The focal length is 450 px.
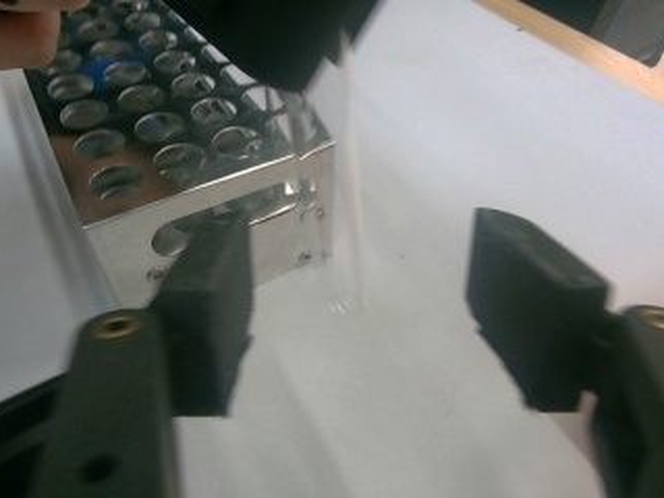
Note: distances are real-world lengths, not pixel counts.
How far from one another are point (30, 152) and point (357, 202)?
20.4 cm

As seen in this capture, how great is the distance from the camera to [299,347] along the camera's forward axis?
0.667ft

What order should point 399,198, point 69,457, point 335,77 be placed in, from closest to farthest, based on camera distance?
point 69,457, point 399,198, point 335,77

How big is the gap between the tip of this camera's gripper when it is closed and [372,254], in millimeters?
130

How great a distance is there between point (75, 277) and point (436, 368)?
178 mm

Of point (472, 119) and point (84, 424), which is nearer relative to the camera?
point (84, 424)

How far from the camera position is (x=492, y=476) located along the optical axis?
0.568 feet

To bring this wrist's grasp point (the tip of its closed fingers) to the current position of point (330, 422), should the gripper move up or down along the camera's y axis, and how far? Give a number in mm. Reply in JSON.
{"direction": "down", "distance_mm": 64}

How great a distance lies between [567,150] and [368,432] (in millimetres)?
246

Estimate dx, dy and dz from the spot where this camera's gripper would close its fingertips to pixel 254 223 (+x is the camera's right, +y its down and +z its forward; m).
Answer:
(-0.041, -0.018, 0.081)

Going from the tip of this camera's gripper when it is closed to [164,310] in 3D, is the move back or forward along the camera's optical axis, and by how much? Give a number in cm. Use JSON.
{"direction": "back", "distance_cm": 3.9}

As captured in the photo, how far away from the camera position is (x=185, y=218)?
0.18 meters

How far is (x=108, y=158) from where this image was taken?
6.55 inches

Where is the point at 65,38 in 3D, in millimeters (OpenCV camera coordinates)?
(-132, -104, 220)

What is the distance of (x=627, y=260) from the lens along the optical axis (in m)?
0.25

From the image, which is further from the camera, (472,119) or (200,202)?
(472,119)

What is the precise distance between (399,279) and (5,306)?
0.617 feet

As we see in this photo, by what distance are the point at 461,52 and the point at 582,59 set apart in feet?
0.46

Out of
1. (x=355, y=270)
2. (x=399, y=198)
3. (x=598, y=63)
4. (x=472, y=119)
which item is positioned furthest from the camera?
(x=598, y=63)

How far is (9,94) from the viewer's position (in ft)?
1.02

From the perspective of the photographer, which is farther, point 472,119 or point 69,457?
point 472,119

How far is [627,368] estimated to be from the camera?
0.07 meters

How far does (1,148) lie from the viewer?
0.28 metres

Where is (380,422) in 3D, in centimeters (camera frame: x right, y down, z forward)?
(2.0, 7.1, 18.4)

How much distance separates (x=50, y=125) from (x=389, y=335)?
16.8 centimetres

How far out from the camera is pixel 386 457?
0.575 feet

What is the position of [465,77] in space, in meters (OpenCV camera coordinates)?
(0.110, -0.140, 0.369)
